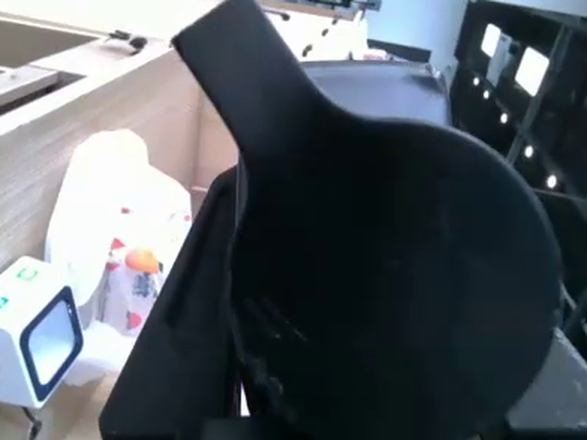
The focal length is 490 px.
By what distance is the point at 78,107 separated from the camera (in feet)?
1.714

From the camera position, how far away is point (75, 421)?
0.693 metres

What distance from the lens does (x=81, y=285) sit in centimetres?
51.1

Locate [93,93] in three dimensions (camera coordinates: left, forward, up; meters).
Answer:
(0.230, 0.549, 0.146)

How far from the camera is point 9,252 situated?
47.0cm

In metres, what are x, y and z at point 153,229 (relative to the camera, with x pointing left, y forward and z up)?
(0.166, 0.576, -0.011)

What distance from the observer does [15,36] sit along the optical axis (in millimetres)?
906

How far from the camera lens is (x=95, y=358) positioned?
1.984ft

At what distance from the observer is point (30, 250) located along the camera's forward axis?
0.505 metres

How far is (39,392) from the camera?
1.524 ft

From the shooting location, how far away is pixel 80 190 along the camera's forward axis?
507 mm

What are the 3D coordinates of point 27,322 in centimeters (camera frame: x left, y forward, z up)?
(23.7, 43.0, -9.1)
